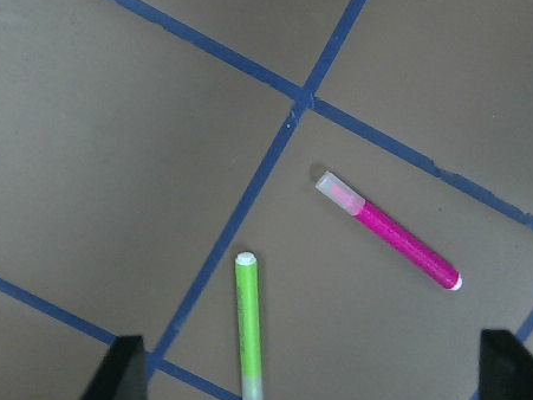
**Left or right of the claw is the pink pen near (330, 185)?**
Going by the photo, right.

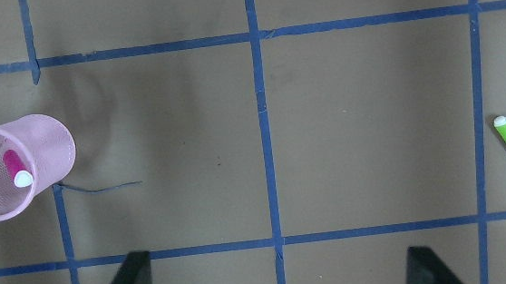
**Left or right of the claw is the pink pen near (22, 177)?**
Going by the photo, left.

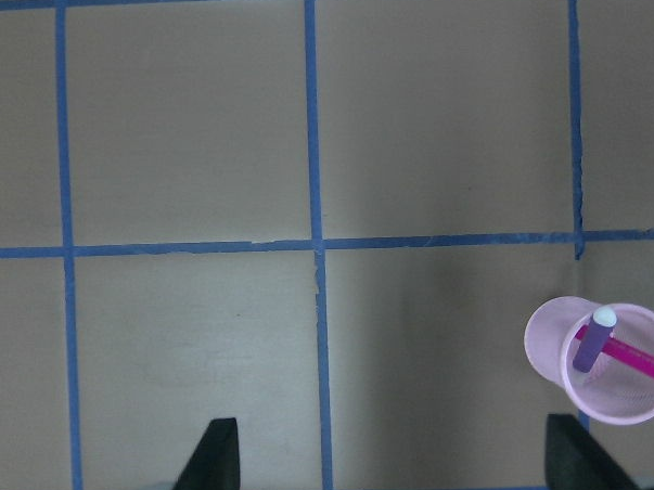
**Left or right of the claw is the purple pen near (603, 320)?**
Going by the photo, right.

